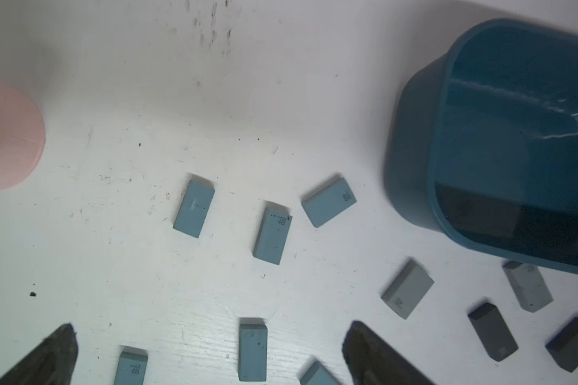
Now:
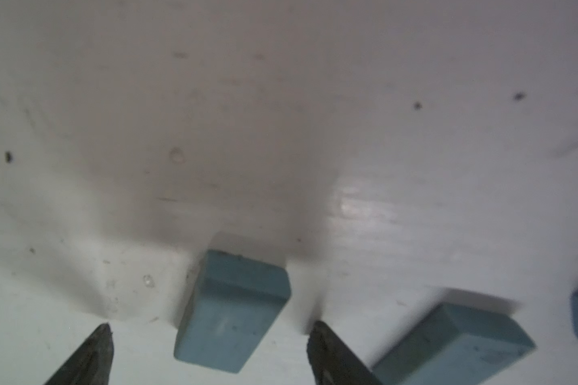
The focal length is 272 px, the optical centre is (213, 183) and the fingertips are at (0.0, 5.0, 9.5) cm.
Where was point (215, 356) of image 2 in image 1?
[190, 225]
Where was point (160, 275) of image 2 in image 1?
[172, 193]
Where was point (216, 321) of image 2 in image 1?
[191, 202]
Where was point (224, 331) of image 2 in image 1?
[194, 207]
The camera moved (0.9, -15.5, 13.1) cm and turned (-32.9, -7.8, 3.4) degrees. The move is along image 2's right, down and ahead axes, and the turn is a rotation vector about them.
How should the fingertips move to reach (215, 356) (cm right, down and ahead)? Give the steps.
Match in image 1: (190, 225)
Lens distortion: small
Corrected for the turn = (190, 225) rotated by (32.9, 7.8, -3.4) degrees = (226, 61)
Parallax in y = 61 - 356 = -295 px
Pixels from centre = 61 - 183 = -122 px
Depth = (focal length * move down - pixels from centre * move ahead) / parallax = (272 * (-15.5) - (-122) * 13.1) / (-295) = (-4216 - (-1598.2)) / (-295) = -2617.8 / (-295) = 8.9 cm
Right of the camera ~ 0.1 cm
Down from the camera ~ 5.3 cm
From the fingertips = (right, down, depth) - fingertips = (0.1, 5.3, 8.9) - (0.0, 5.0, 9.5) = (0.1, 0.3, -0.6) cm
If I closed now, would that point be between the fingertips? yes
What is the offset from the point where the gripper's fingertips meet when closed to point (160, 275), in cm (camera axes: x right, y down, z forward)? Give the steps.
Match in image 1: (172, 193)
Lens distortion: small
Corrected for the turn = (172, 193) rotated by (32.9, 7.8, -3.4) degrees = (202, 24)
Parallax in y = 24 - 275 = -251 px
Pixels from centre = 24 - 183 = -159 px
Depth = (focal length * move down - pixels from centre * move ahead) / parallax = (272 * (-15.5) - (-159) * 13.1) / (-251) = (-4216 - (-2082.9)) / (-251) = -2133.1 / (-251) = 8.5 cm
Right of the camera ~ -1.7 cm
Down from the camera ~ 2.7 cm
From the fingertips = (right, down, depth) - fingertips = (-1.7, 2.7, 8.5) - (0.0, 5.0, 9.5) = (-1.7, -2.3, -1.0) cm
If I closed now, would that point be between the fingertips? no
